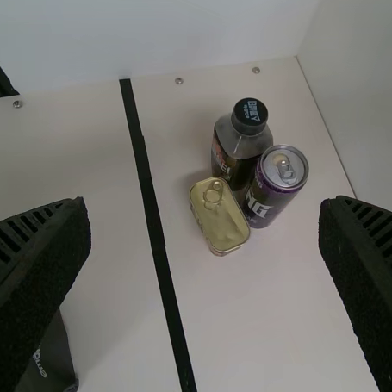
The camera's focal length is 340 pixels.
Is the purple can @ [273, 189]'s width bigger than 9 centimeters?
No
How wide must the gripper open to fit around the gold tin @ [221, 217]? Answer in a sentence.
From the image, the width of the gold tin @ [221, 217] is estimated at 6 centimeters.
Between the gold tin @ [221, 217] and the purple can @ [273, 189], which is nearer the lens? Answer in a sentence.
Depth-wise, of the purple can @ [273, 189] and the gold tin @ [221, 217], the nearer is the purple can.
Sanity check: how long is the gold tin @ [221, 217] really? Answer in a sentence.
At full length, the gold tin @ [221, 217] measures close to 10 centimeters.
